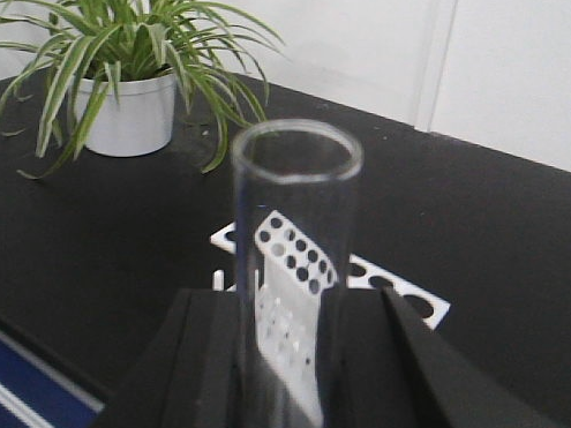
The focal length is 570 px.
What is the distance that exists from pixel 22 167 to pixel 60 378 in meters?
0.379

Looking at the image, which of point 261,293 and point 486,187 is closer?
point 261,293

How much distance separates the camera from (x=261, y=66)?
119.1 cm

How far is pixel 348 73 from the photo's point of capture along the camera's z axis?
42.67 inches

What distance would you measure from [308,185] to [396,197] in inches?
29.88

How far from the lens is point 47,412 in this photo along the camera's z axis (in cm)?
72.2

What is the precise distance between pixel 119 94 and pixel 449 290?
0.514 metres

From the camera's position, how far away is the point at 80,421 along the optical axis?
66.2 centimetres

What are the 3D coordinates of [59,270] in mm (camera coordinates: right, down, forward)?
(-256, 63, 653)

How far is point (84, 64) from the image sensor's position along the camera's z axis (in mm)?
703

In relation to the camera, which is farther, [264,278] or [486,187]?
[486,187]

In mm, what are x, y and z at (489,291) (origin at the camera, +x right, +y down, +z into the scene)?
(238, 90, 677)

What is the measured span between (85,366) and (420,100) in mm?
734

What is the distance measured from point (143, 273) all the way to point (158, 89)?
1.022ft

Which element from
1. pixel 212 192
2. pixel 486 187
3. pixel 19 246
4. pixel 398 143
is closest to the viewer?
pixel 19 246

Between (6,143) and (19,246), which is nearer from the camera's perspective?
(19,246)

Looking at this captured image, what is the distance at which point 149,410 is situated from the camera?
0.273ft

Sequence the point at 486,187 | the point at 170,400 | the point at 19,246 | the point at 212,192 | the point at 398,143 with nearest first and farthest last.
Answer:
1. the point at 170,400
2. the point at 19,246
3. the point at 212,192
4. the point at 486,187
5. the point at 398,143

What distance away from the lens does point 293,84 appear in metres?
1.168

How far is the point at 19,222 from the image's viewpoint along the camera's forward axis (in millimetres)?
724

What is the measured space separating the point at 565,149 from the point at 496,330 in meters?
0.450

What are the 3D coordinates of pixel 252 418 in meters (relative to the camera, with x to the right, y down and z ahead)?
(-0.006, 0.035, 0.102)

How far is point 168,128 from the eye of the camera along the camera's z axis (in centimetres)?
91.0
